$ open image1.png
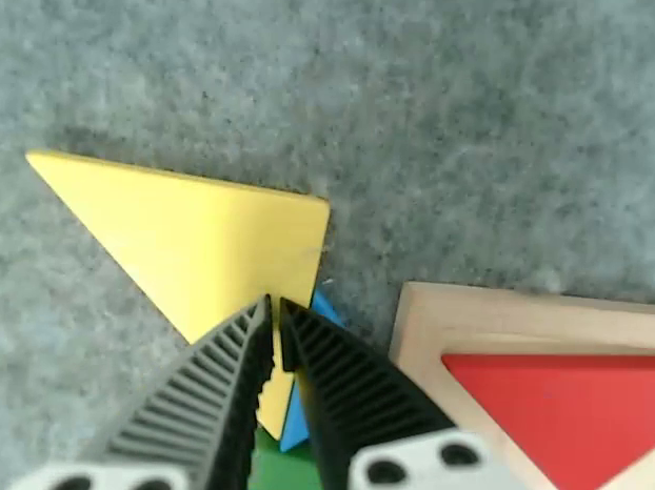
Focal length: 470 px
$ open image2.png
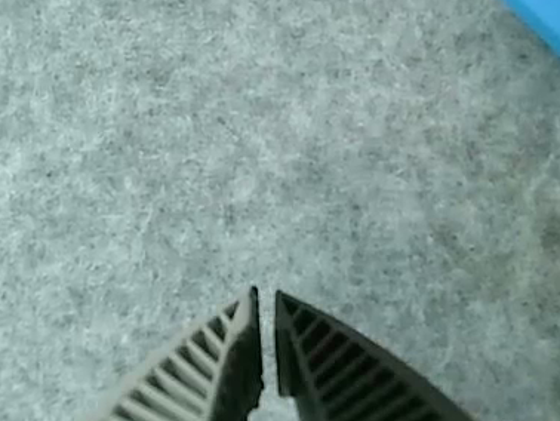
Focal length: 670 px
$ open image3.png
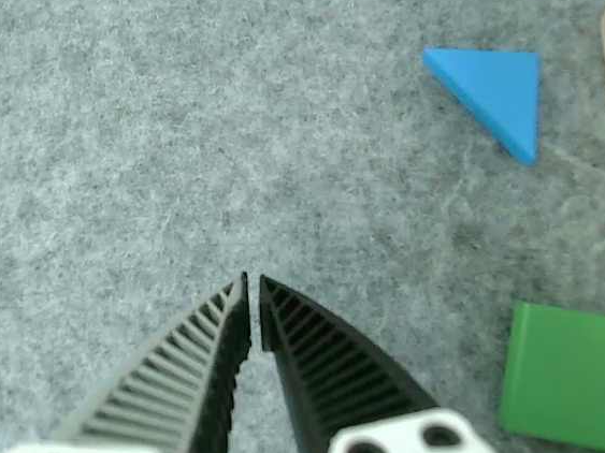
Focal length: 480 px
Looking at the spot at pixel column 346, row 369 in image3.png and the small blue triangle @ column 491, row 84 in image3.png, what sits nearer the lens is the spot at pixel column 346, row 369 in image3.png.
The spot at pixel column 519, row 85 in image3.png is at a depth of 15 cm.
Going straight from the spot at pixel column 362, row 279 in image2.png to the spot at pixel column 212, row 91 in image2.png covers 6 cm.
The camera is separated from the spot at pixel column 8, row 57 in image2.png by 19 cm.
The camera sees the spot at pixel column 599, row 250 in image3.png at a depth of 14 cm.
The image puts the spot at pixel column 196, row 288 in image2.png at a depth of 16 cm.
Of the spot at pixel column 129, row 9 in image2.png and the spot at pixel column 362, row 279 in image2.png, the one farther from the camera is the spot at pixel column 129, row 9 in image2.png.
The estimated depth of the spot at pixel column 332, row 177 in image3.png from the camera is 16 cm.
